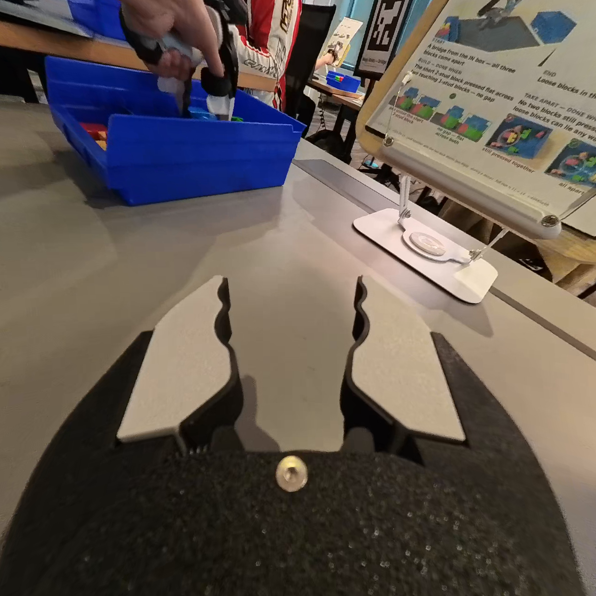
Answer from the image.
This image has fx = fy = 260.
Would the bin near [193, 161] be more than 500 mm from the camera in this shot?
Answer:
No.
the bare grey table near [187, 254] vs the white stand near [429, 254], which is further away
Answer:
white stand
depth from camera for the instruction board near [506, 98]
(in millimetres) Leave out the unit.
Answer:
281
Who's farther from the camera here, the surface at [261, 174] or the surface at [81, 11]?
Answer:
surface at [81, 11]
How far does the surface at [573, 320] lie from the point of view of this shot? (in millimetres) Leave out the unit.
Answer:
400
